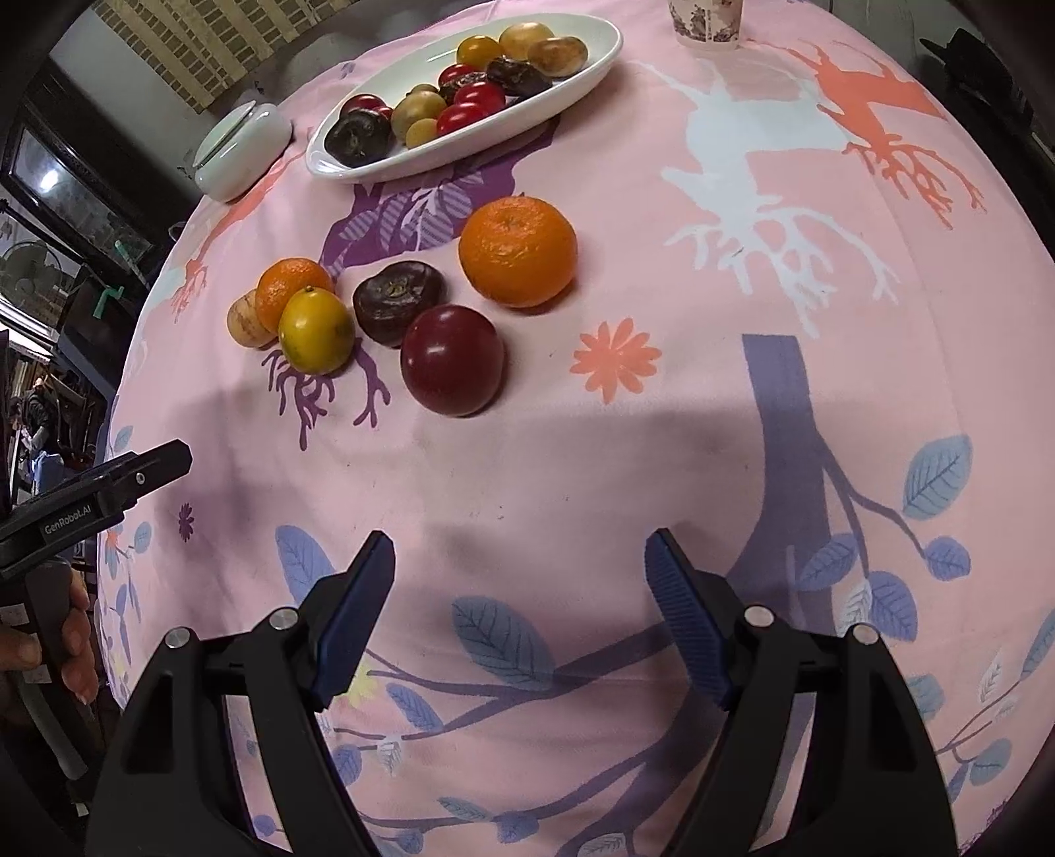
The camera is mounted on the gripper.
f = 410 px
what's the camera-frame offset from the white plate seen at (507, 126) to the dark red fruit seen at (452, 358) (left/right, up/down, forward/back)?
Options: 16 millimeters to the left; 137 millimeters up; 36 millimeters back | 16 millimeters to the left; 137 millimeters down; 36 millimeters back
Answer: 16 millimeters to the left; 137 millimeters down; 36 millimeters back
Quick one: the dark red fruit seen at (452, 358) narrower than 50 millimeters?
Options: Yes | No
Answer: Yes
